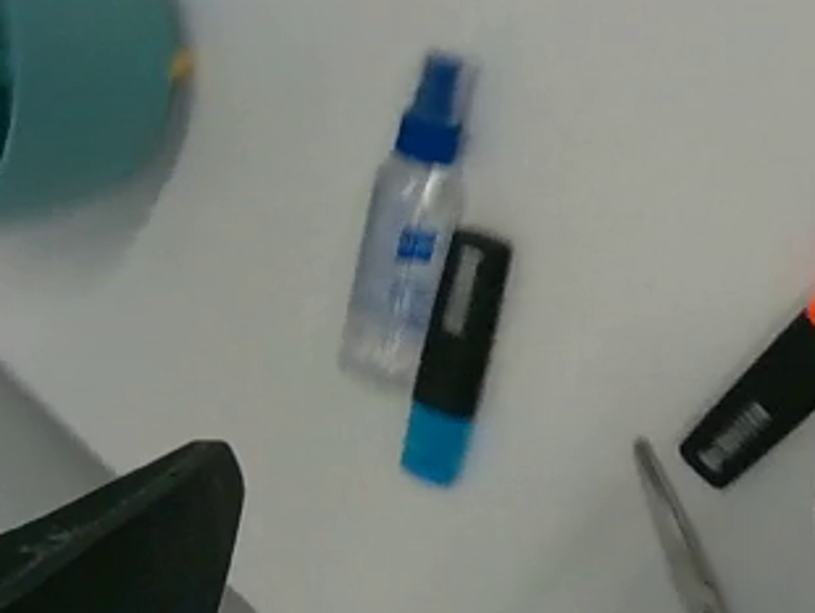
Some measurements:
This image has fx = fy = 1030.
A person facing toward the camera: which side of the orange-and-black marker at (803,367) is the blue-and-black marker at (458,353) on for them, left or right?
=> Right
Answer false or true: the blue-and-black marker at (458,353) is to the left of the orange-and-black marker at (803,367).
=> True
